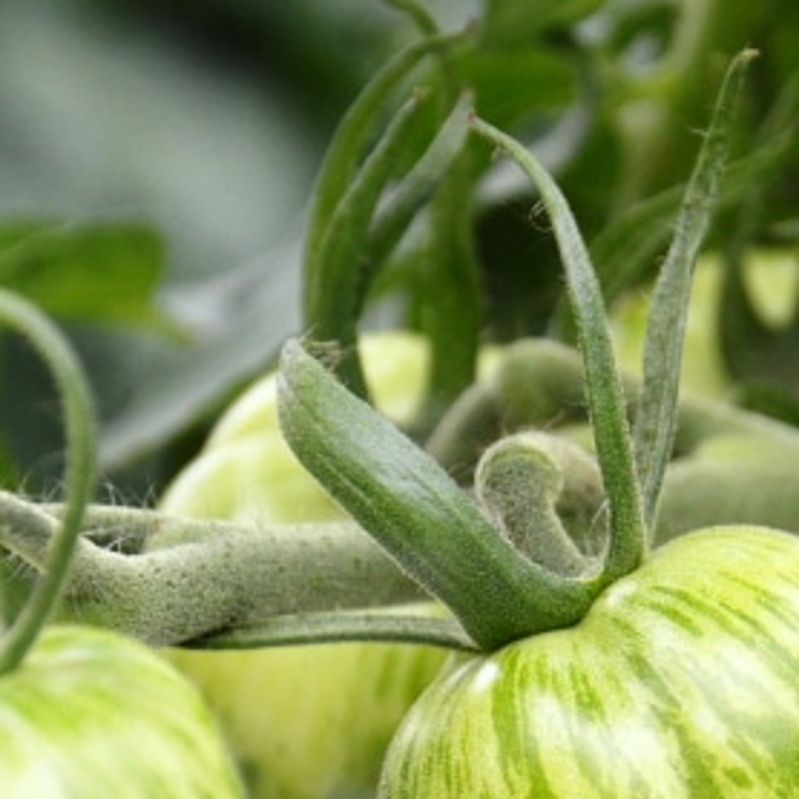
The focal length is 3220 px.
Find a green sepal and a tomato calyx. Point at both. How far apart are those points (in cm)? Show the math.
Green sepal: at (676, 300), depth ≈ 28.1 cm
Tomato calyx: at (527, 475), depth ≈ 28.9 cm
Difference in the image plane ≈ 2.0 cm
Depth difference = 28.9 - 28.1 = 0.8 cm
Total distance = sqrt(difference in the image plane^2 + depth difference^2) = sqrt(2.0^2 + 0.8^2) = 2.2 cm
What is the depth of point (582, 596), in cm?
27.6
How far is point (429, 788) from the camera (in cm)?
27.5
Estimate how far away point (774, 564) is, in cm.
27.7
